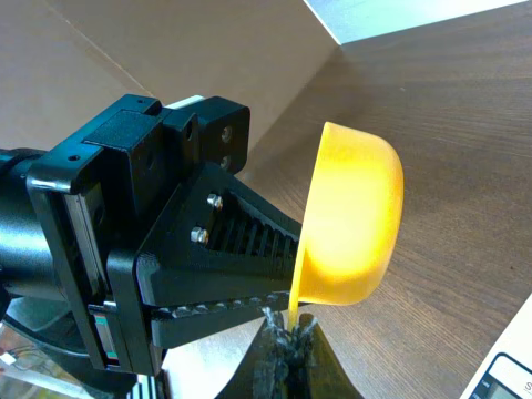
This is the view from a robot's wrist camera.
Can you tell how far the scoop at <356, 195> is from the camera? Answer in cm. 10.5 cm, roughly.
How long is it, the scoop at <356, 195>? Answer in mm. It measures roughly 55 mm.
